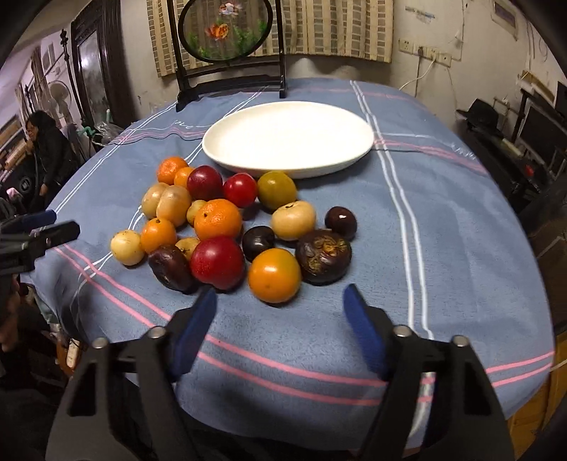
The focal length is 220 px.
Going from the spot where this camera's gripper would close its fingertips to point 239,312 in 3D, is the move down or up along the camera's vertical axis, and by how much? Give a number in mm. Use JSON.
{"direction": "down", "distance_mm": 23}

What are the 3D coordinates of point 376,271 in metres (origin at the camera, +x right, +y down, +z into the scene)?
(0.080, 0.033, 0.169)

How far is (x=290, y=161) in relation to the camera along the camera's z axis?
280 millimetres

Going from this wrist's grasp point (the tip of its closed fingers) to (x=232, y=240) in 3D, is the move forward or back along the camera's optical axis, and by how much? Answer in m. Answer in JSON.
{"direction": "forward", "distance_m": 0.032}

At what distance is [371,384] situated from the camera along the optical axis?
0.10m

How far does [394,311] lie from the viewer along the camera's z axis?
142 mm

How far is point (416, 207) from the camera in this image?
21.1cm

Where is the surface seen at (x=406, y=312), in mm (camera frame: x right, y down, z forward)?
(97, 62, 140)

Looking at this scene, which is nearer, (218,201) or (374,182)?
(218,201)

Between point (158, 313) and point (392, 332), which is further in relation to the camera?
point (158, 313)

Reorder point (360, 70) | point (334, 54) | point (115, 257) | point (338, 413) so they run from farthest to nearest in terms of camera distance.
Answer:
point (360, 70) → point (334, 54) → point (115, 257) → point (338, 413)

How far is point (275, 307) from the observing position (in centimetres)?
15.4

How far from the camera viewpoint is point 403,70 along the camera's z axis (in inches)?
32.43

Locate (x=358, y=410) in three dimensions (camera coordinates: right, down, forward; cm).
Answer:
(4.7, 10.8, 9.3)

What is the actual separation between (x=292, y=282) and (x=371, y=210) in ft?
0.41

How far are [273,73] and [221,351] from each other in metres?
1.36

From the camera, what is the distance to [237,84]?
0.56 meters

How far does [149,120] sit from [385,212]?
68.3cm

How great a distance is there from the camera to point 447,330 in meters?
0.12

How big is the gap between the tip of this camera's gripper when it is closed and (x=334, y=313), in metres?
0.05

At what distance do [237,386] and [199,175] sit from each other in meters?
0.20

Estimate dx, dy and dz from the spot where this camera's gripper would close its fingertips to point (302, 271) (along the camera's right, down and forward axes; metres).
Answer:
(0.015, -0.007, 0.034)

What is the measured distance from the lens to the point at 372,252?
0.18 meters

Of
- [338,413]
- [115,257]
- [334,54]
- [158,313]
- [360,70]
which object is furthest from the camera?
[360,70]

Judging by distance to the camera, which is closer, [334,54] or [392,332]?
[392,332]

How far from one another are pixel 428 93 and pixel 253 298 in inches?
56.17

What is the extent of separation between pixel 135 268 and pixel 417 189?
333mm
